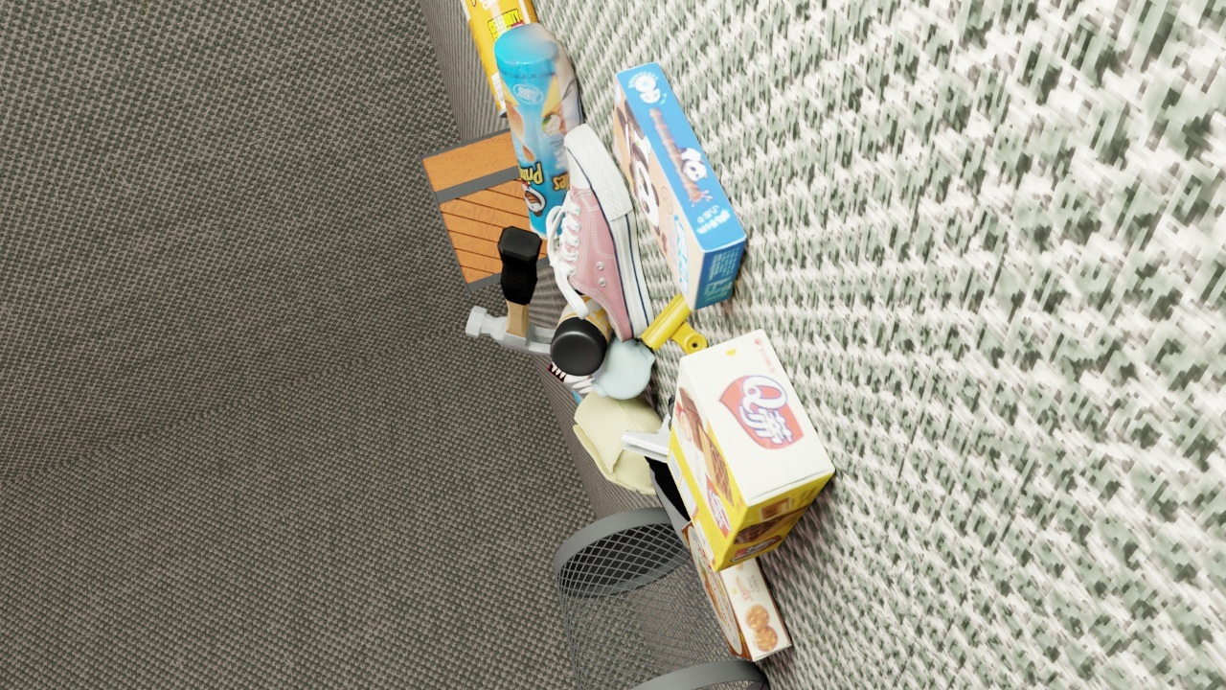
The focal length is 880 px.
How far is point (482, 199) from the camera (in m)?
1.045
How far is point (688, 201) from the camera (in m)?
0.591
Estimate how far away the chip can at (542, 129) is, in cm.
91.8
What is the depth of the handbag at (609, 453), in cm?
105.0
